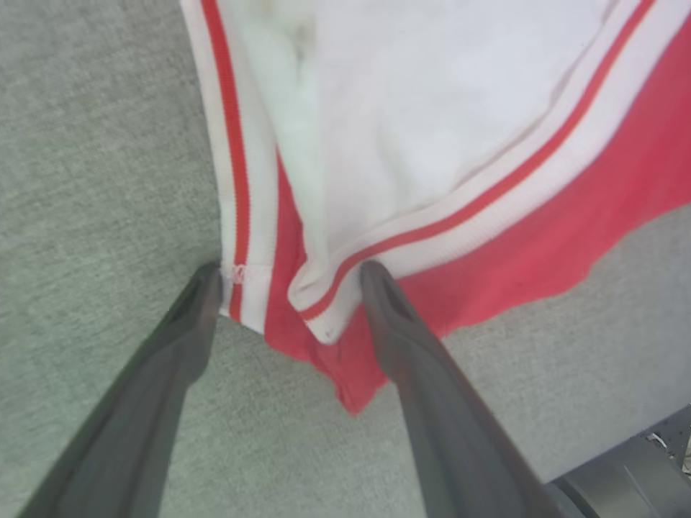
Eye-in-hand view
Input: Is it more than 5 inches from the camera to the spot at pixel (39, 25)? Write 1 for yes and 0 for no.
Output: 0
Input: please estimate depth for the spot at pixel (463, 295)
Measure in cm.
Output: about 11.4 centimetres
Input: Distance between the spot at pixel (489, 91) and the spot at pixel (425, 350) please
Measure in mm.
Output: about 72 millimetres
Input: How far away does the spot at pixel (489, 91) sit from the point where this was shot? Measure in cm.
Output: about 9.7 centimetres
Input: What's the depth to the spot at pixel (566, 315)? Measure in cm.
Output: about 13.4 centimetres
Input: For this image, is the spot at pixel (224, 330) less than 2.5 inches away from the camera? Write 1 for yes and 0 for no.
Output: 0
